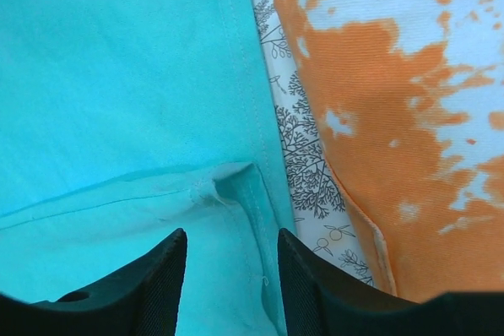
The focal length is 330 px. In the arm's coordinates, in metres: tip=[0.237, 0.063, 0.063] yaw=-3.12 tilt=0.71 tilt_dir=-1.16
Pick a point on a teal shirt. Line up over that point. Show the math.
Teal shirt: pixel (107, 98)
Where the gripper would land: (257, 209)
Offset right in the picture ~ -0.101 m
Offset up in the picture ~ 0.064 m
Picture right, in the arm's axes = (cos(yaw), sin(yaw)) = (cos(-3.12), sin(-3.12)) = (-1.000, -0.022)
Picture up, in the arm's axes = (-sin(yaw), cos(yaw)) = (0.022, -1.000)
Move = offset right * picture right + offset up * picture up = -0.101 * (-1.000, -0.022) + 0.064 * (0.022, -1.000) = (0.102, -0.062) m
New position = tip + move = (0.237, 0.063) + (0.102, -0.062) = (0.339, 0.001) m
Distance to move = sqrt(0.102**2 + (-0.062)**2) = 0.119 m
Lined up before the move (within 0.02 m)? 0.119 >= 0.02, so no
